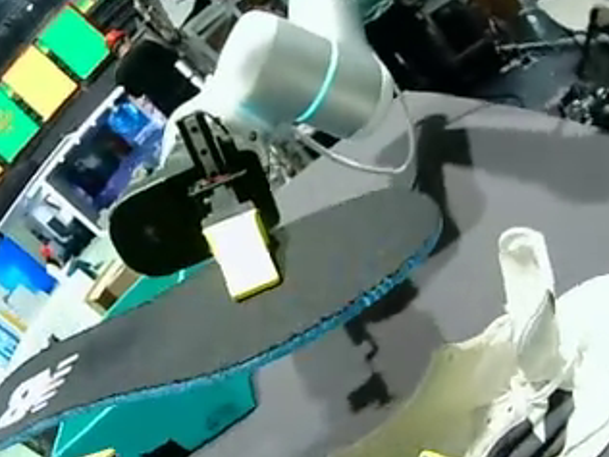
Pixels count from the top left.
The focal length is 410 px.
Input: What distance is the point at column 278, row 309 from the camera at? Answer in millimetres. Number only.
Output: 152
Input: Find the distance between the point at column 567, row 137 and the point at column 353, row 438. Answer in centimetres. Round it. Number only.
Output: 50
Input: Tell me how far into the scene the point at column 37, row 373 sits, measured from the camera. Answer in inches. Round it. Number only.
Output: 7
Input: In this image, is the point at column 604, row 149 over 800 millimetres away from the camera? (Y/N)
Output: N
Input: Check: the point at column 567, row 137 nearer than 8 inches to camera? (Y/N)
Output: N
